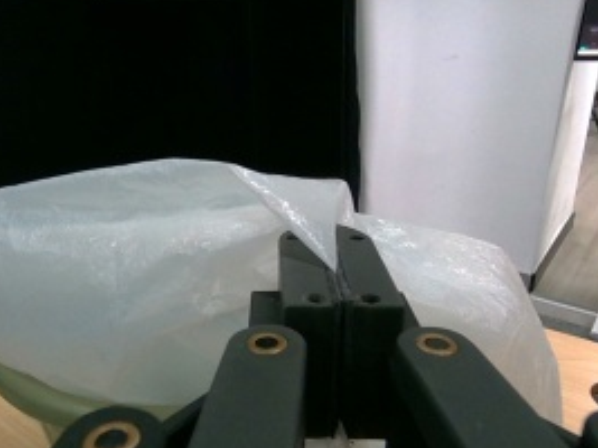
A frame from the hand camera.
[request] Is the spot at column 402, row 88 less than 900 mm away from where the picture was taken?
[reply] no
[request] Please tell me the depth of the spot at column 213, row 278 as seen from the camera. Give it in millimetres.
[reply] approx. 141 mm
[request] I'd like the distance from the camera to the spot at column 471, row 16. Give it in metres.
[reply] approx. 1.671 m
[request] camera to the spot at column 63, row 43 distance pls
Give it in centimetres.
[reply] approx. 110.4 cm
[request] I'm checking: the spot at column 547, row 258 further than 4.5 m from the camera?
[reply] no
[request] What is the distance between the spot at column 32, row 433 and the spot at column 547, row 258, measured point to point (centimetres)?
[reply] approx. 201.0 cm
